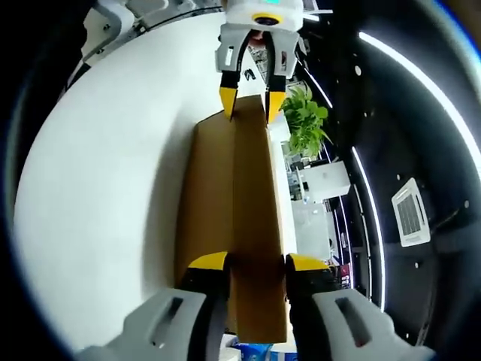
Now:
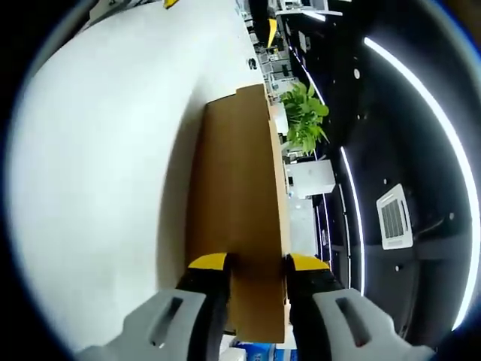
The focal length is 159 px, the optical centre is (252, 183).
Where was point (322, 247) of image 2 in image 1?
[341, 249]
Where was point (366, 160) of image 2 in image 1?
[378, 157]
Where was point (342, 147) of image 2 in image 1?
[353, 147]
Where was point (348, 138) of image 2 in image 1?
[357, 138]
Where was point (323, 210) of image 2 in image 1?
[341, 213]
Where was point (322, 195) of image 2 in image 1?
[339, 197]
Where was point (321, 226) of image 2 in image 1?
[340, 229]
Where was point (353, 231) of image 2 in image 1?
[371, 231]
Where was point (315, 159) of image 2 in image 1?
[328, 162]
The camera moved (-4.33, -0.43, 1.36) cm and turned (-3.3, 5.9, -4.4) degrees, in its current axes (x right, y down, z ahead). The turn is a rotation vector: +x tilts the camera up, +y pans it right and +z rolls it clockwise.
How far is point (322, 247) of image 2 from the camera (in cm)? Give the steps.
Same point in image 1: (341, 249)
Lens distortion: too large to triangulate
Estimated depth ≈ 535.8 cm
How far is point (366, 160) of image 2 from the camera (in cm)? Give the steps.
Same point in image 1: (378, 157)
Lens distortion: too large to triangulate
Estimated depth ≈ 281.2 cm
